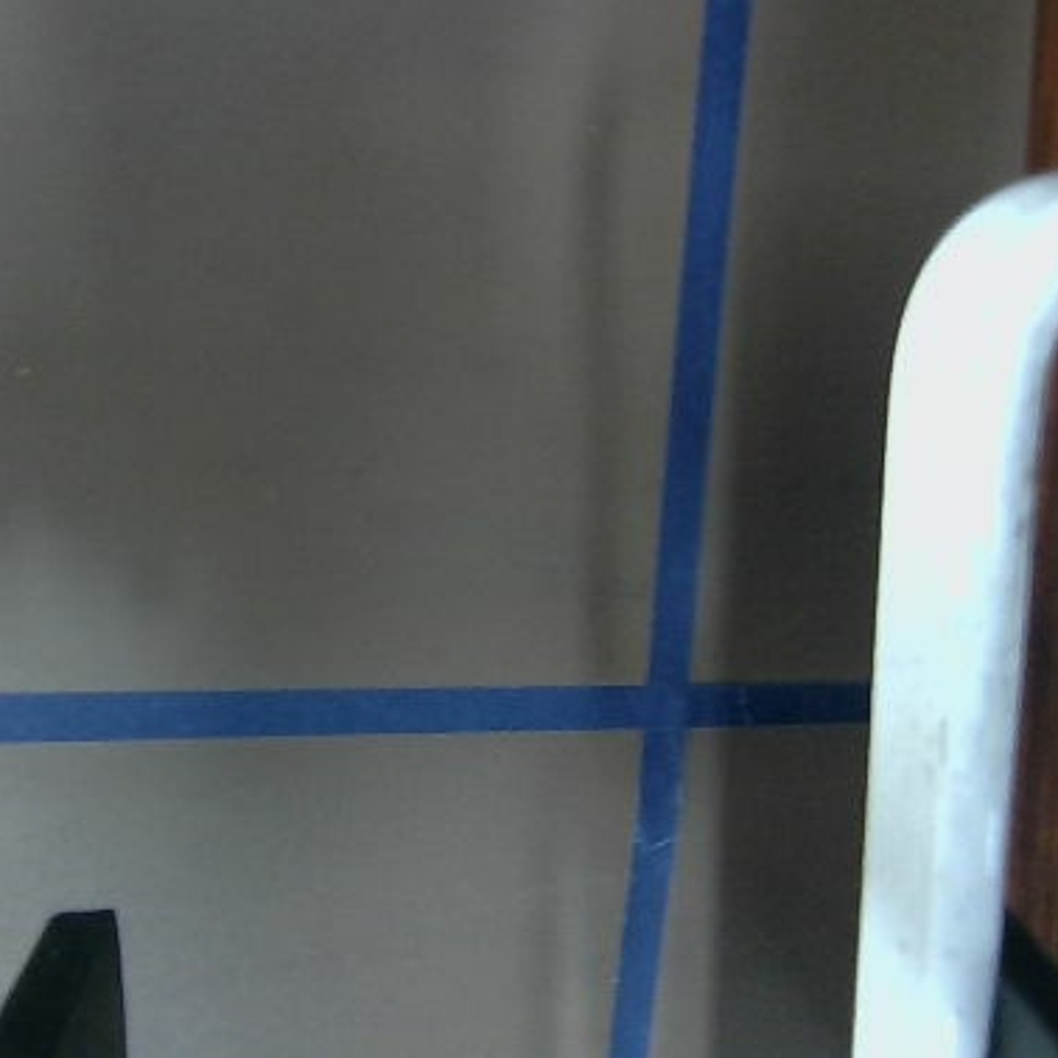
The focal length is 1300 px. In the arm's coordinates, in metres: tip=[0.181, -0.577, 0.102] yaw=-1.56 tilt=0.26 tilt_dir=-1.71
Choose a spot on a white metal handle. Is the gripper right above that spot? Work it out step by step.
White metal handle: pixel (947, 631)
Going straight down, the gripper lands at: (340, 675)
Gap right in the image ≈ 0.036 m
Gap up in the image ≈ 0.044 m
Image right, in the arm's axes = (cos(yaw), sin(yaw)) = (cos(-1.56), sin(-1.56)) = (0.011, -1.000)
Image up, in the arm's axes = (-sin(yaw), cos(yaw)) = (1.000, 0.011)
Move = gap right × image right + gap up × image up = 0.036 × (0.011, -1.000) + 0.044 × (1.000, 0.011) = (0.044, -0.036) m
Goal = tip + move = (0.181, -0.577) + (0.044, -0.036) = (0.225, -0.613) m
Distance to move = √(0.044² + (-0.036)²) = 0.057 m
Lined up (within 0.02 m)? 0.057 ≥ 0.02, so no
